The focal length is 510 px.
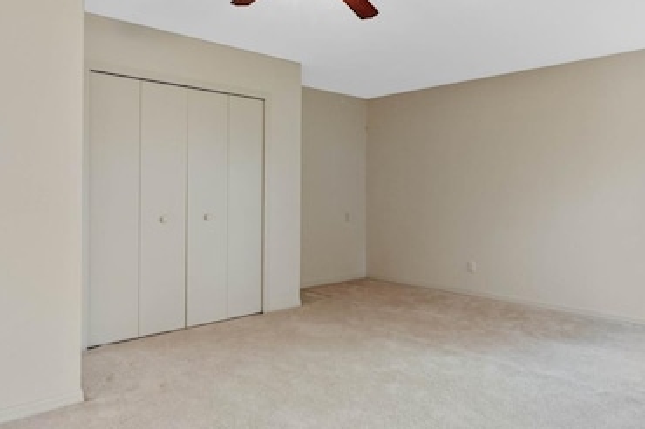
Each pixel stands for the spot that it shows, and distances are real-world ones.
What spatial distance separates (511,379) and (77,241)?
2696 millimetres

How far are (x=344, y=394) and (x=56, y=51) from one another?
2.48 meters

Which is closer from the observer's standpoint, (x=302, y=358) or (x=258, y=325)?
(x=302, y=358)

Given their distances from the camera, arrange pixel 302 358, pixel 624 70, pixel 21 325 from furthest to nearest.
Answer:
pixel 624 70, pixel 302 358, pixel 21 325

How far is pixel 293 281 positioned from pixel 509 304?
87.6 inches

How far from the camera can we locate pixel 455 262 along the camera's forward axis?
18.8 ft

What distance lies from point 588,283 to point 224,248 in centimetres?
339

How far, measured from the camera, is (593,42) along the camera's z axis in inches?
154

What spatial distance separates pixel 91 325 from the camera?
391cm

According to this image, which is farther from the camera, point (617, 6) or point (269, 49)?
point (269, 49)

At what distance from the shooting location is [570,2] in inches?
123

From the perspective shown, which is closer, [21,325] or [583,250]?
[21,325]

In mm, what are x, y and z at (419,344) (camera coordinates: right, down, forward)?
(755, 993, 3848)

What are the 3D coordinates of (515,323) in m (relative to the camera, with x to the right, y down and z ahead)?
(1.72, 0.96, 4.36)

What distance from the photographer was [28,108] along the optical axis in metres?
2.78

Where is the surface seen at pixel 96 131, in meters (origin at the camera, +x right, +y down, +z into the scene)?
(-1.64, -0.61, 3.88)

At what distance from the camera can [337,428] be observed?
2.54 metres

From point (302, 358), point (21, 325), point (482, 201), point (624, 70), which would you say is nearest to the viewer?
point (21, 325)

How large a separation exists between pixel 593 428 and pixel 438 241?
140 inches

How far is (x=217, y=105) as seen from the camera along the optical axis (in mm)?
4493

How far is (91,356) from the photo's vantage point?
12.2 feet

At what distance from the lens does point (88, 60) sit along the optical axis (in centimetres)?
381

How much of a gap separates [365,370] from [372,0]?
244cm
